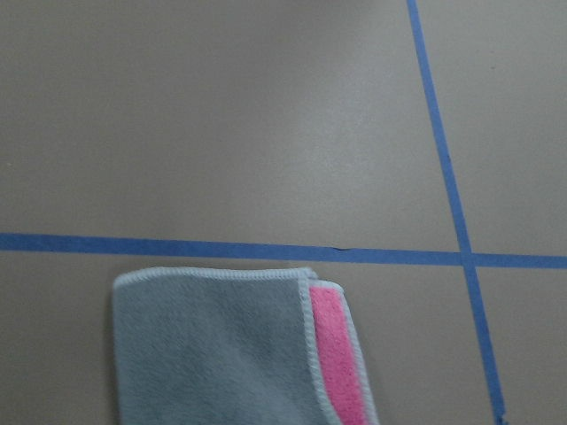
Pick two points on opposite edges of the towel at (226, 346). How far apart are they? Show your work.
True size ~ 14.2 cm
Opposite edges: (115, 346), (358, 346)
Apparent size = 358 - 115 = 243 px
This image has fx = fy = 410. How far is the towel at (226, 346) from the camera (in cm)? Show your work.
Distance from the camera = focal length * true size / apparent size = 410 * 14.2 / 243 = 24.0 cm
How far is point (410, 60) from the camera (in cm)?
36.0
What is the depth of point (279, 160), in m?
0.297
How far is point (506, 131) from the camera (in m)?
0.352
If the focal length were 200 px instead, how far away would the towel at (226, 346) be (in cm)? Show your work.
Distance from the camera = focal length * true size / apparent size = 200 * 14.2 / 243 = 11.7 cm
